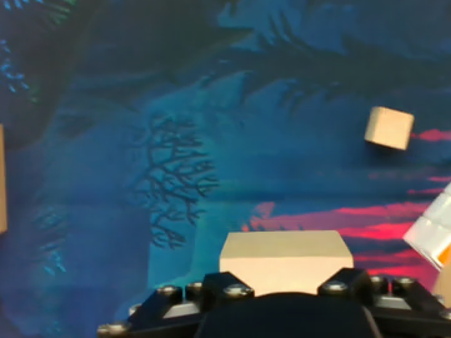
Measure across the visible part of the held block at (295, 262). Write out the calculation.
Physical size ~ 5.9 cm
Endpoints: (219, 264), (352, 261)
Size in the image = sqrt((352 - 219)**2 + (264 - 261)**2) = 133 px
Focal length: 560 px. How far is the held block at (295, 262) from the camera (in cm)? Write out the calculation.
Distance = focal length * physical size / size in the image = 560 * 5.9 / 133 = 24.8 cm
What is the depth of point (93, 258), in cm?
32.9
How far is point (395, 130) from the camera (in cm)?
31.8
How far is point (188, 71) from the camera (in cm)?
32.9
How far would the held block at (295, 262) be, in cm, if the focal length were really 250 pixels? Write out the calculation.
Distance = focal length * physical size / size in the image = 250 * 5.9 / 133 = 11.1 cm
